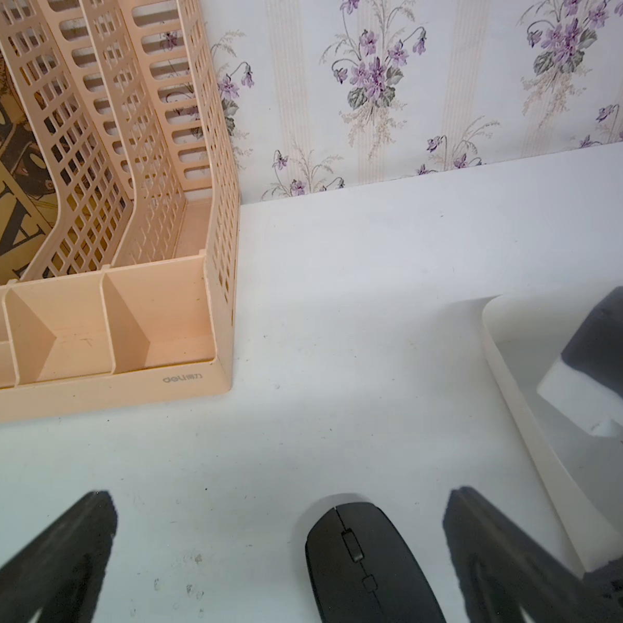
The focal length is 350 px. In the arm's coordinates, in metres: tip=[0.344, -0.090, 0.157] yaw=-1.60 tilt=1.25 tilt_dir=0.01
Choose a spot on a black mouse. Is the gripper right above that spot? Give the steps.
Black mouse: at (368, 580)
Where the gripper would land: (314, 590)
Offset right in the picture ≈ 0.029 m
Offset up in the picture ≈ 0.003 m
Picture right, in the arm's axes = (cos(yaw), sin(yaw)) = (cos(-1.60), sin(-1.60)) = (-0.029, -1.000)
Picture up, in the arm's axes = (-sin(yaw), cos(yaw)) = (1.000, -0.029)
Move = offset right × picture right + offset up × picture up = 0.029 × (-0.029, -1.000) + 0.003 × (1.000, -0.029) = (0.002, -0.029) m
Target = tip + move = (0.344, -0.090) + (0.002, -0.029) = (0.346, -0.119) m
Length of the move = √(0.002² + (-0.029)²) = 0.029 m
Lined up (within 0.02 m)? 0.029 ≥ 0.02, so no
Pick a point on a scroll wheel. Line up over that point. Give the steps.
Scroll wheel: at (351, 541)
Where the gripper would land: (314, 590)
Offset right in the picture ≈ 0.022 m
Offset up in the picture ≈ 0.021 m
Picture right, in the arm's axes = (cos(yaw), sin(yaw)) = (cos(-1.60), sin(-1.60)) = (-0.029, -1.000)
Picture up, in the arm's axes = (-sin(yaw), cos(yaw)) = (1.000, -0.029)
Move = offset right × picture right + offset up × picture up = 0.022 × (-0.029, -1.000) + 0.021 × (1.000, -0.029) = (0.020, -0.023) m
Target = tip + move = (0.344, -0.090) + (0.020, -0.023) = (0.364, -0.113) m
Length of the move = √(0.020² + (-0.023)²) = 0.030 m
Lined up before moving (within 0.02 m)? 0.030 ≥ 0.02, so no
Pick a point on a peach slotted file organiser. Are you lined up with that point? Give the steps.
Peach slotted file organiser: at (108, 329)
Where the gripper would land: (314, 590)
Offset right in the picture ≈ -0.145 m
Offset up in the picture ≈ 0.148 m
Picture right, in the arm's axes = (cos(yaw), sin(yaw)) = (cos(-1.60), sin(-1.60)) = (-0.029, -1.000)
Picture up, in the arm's axes = (-sin(yaw), cos(yaw)) = (1.000, -0.029)
Move = offset right × picture right + offset up × picture up = -0.145 × (-0.029, -1.000) + 0.148 × (1.000, -0.029) = (0.152, 0.141) m
Target = tip + move = (0.344, -0.090) + (0.152, 0.141) = (0.496, 0.051) m
Length of the move = √(0.152² + 0.141²) = 0.207 m
Lined up (within 0.02 m)? 0.207 ≥ 0.02, so no
